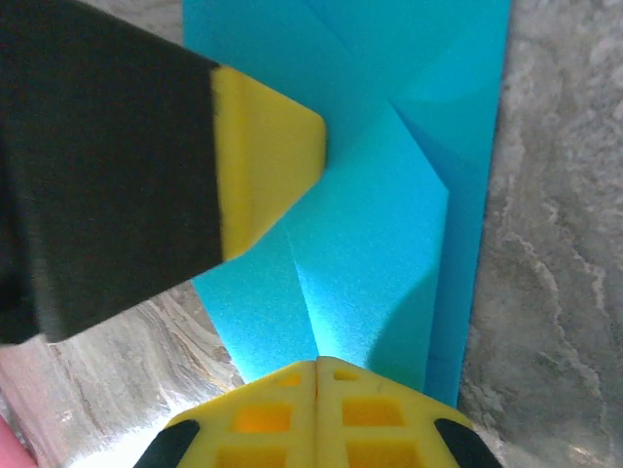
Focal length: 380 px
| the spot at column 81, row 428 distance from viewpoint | 0.229 metres |
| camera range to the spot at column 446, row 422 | 0.062 metres |
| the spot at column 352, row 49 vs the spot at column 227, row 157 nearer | The spot at column 227, row 157 |
